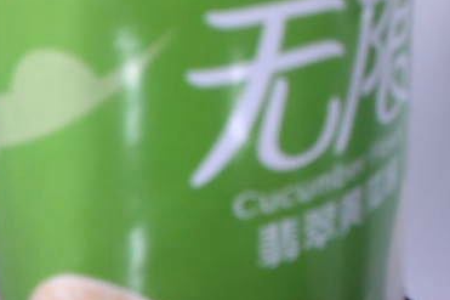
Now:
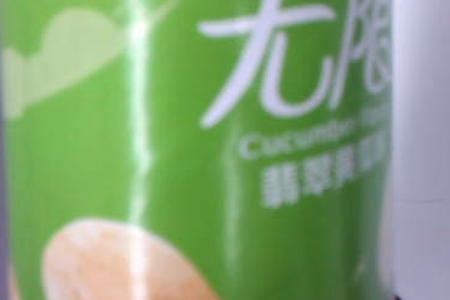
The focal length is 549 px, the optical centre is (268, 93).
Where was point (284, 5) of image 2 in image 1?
moved
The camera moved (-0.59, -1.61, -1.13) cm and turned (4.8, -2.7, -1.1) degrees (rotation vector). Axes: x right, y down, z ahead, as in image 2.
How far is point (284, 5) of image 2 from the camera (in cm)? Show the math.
In image 1: it moved, so can't triangulate
Estimated depth ≈ 7.3 cm
